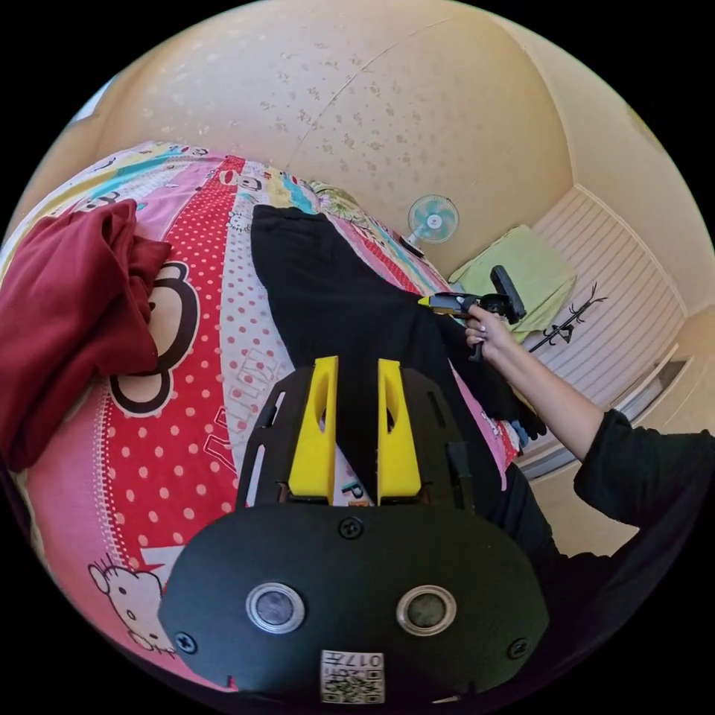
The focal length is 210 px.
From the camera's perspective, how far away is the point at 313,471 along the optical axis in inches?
2.62

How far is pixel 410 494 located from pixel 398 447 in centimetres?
1.8

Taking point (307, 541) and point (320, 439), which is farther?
point (320, 439)

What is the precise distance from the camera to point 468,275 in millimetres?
2014

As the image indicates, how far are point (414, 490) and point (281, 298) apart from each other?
0.294 metres

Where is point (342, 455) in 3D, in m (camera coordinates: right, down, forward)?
(-0.019, 0.094, 0.210)

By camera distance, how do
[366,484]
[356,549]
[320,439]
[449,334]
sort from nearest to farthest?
[356,549] → [320,439] → [366,484] → [449,334]

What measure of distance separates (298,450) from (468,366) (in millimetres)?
611

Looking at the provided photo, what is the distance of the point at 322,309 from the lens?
1.011 feet

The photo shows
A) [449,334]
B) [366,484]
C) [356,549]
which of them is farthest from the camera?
[449,334]

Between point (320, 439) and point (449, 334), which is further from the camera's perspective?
point (449, 334)

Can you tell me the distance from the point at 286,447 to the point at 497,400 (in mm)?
664

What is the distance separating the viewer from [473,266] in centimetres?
197.4

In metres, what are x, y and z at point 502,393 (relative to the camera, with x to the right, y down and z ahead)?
(0.455, 0.088, 0.578)

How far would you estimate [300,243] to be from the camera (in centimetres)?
39.4

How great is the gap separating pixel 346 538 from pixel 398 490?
24 mm

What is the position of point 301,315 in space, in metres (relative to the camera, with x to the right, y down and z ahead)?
(-0.084, -0.072, 0.288)

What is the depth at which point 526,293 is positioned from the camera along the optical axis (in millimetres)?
1623

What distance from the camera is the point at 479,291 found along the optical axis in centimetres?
193.9

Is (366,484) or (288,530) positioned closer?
(288,530)

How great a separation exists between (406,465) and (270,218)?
56.1 centimetres

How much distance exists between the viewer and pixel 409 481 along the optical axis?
0.064 metres

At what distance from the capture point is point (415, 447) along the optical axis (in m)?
0.075
